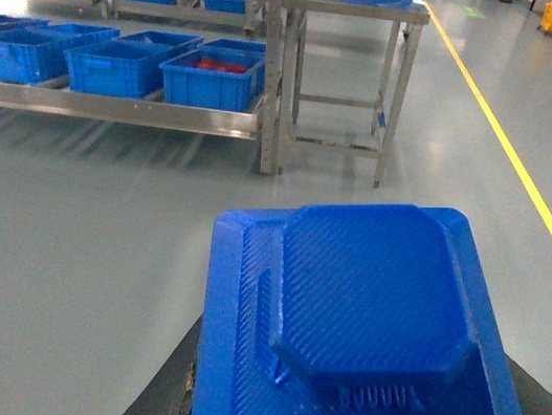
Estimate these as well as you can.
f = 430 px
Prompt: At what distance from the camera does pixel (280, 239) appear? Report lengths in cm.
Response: The depth is 6.7 centimeters.

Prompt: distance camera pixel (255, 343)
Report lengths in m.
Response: Roughly 0.064 meters.

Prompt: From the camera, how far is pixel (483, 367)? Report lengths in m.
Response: Depth: 0.063 meters.

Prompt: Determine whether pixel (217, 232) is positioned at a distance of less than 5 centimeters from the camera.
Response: Nope.

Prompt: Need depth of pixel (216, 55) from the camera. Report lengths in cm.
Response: The depth is 208.7 centimeters.

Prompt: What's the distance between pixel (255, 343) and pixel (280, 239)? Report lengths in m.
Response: It's about 0.016 meters.

